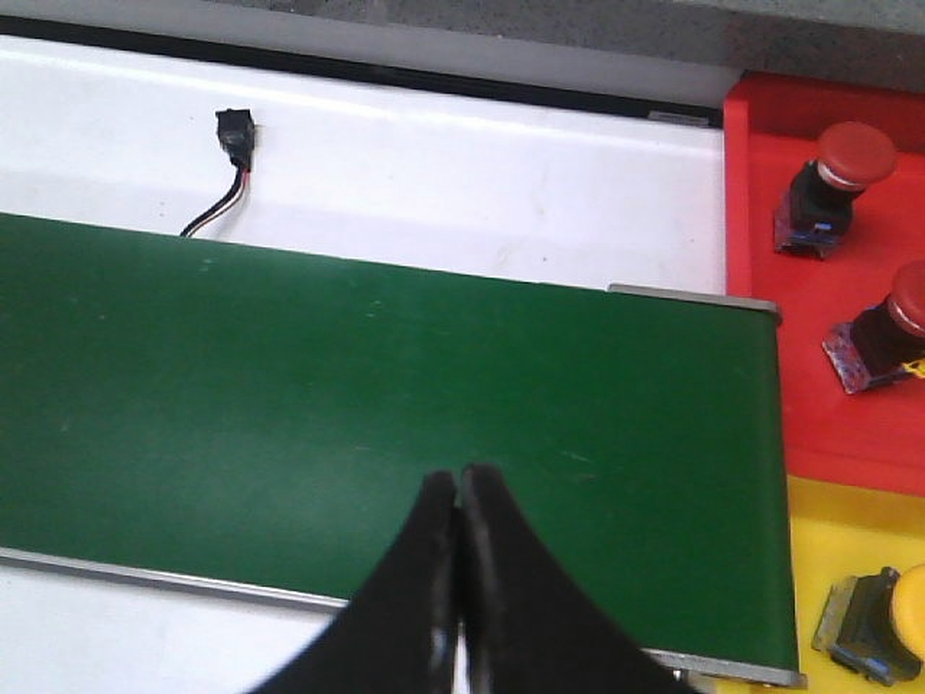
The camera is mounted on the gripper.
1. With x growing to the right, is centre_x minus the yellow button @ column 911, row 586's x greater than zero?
no
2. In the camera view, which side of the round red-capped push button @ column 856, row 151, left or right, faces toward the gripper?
left
